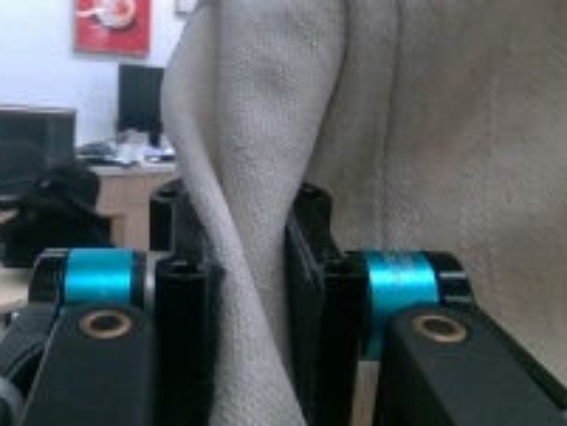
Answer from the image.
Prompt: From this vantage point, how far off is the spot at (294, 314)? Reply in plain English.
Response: The camera is separated from the spot at (294, 314) by 0.09 m.

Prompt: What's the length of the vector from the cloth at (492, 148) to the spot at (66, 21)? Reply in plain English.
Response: A straight line from the cloth at (492, 148) to the spot at (66, 21) would be 3.28 m long.

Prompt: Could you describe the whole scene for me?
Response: In the foreground, two black gripper jaws with bright blue metallic parts close around a fold of coarse beige cloth, which also fills the right side of the view. Behind it on the left is a blurry office area with dark monitors, a desk with some clutter and a dark chair-like shape. A red picture hangs on the pale wall above.

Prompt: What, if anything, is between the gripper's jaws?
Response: A fold of beige fabric

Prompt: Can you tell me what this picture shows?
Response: A black robotic gripper with shiny blue parts has its jaws around a fold of beige woven fabric in what looks like an office.

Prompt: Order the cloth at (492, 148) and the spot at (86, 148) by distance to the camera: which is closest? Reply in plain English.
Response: Depth-wise, of the cloth at (492, 148) and the spot at (86, 148), the nearer is the cloth at (492, 148).

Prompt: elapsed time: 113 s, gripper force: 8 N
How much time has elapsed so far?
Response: The elapsed time is 113 s.

